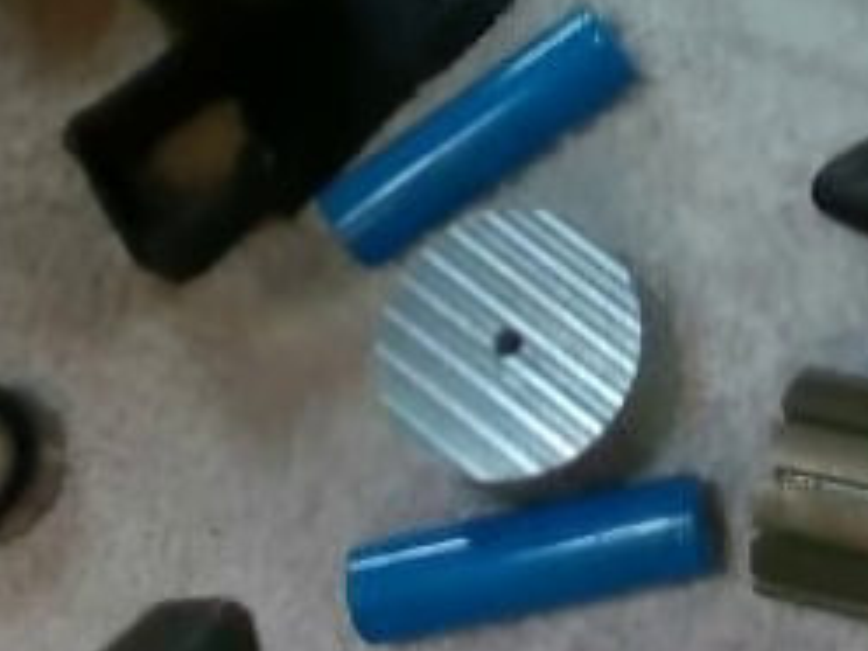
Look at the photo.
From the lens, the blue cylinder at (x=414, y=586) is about 0.369 m away.
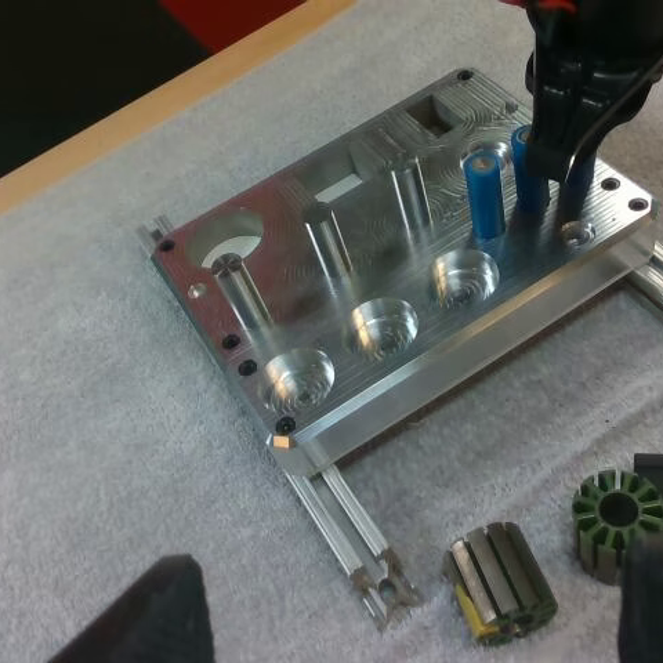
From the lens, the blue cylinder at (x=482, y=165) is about 0.419 m away.
